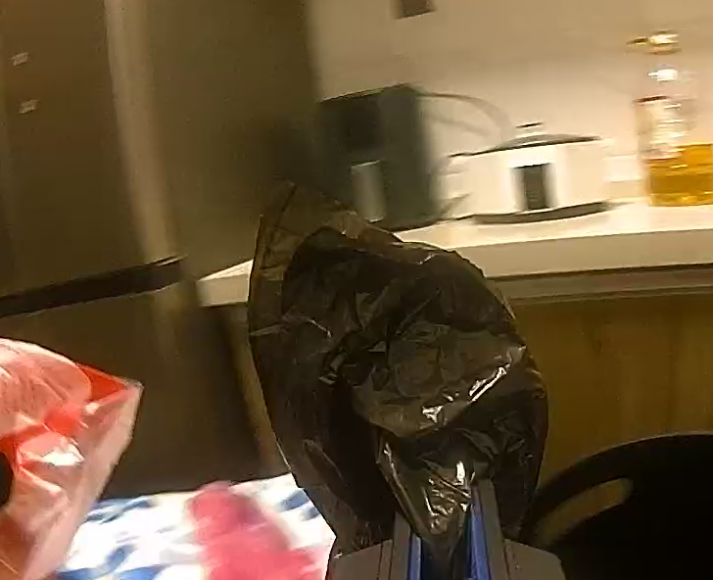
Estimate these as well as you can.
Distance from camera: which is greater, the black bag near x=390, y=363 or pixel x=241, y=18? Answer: pixel x=241, y=18
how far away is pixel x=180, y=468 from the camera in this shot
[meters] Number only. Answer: 1.02
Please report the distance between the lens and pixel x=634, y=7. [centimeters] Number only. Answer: 114
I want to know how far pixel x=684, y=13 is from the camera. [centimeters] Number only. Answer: 109
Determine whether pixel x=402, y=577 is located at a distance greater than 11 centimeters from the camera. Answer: no
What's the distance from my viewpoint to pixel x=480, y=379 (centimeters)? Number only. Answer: 11
